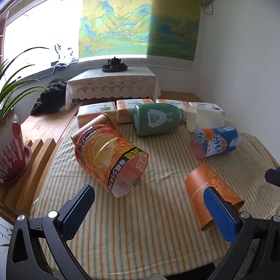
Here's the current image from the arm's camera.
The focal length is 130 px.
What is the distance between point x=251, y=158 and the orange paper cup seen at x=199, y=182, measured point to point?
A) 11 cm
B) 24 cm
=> B)
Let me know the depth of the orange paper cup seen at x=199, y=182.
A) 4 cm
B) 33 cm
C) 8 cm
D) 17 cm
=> D)
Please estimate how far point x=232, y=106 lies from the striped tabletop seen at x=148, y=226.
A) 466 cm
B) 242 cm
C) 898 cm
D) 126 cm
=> D)
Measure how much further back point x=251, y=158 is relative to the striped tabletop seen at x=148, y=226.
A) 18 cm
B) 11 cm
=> B)
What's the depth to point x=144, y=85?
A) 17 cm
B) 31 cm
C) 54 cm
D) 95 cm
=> D)
